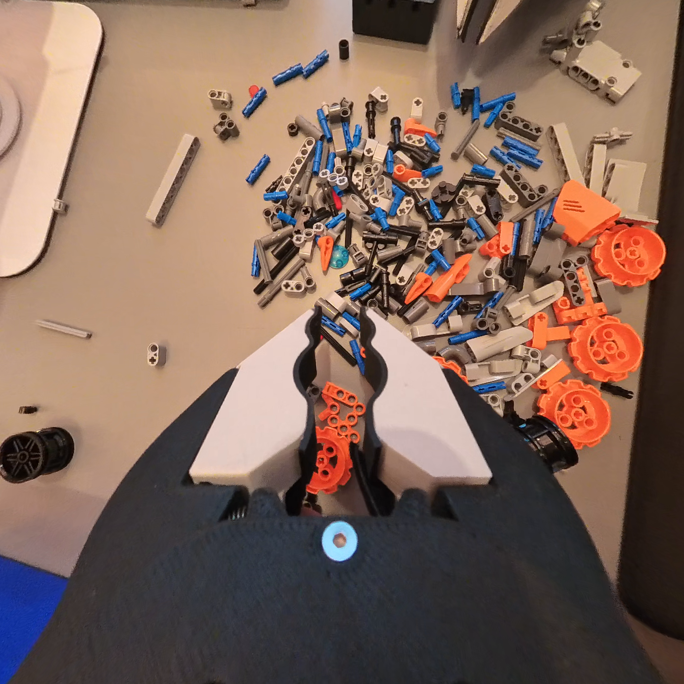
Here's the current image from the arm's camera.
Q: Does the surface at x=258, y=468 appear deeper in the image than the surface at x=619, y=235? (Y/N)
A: N
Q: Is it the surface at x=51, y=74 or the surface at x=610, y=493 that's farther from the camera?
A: the surface at x=51, y=74
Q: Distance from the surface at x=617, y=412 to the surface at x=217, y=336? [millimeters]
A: 263 millimeters
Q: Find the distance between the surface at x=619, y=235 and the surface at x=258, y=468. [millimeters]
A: 247 millimeters
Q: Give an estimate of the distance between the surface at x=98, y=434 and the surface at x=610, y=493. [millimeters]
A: 330 millimeters
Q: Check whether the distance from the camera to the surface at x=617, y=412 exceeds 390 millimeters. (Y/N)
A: N
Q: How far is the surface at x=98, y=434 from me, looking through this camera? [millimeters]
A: 196 millimeters
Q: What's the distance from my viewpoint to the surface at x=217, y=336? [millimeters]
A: 199 millimeters
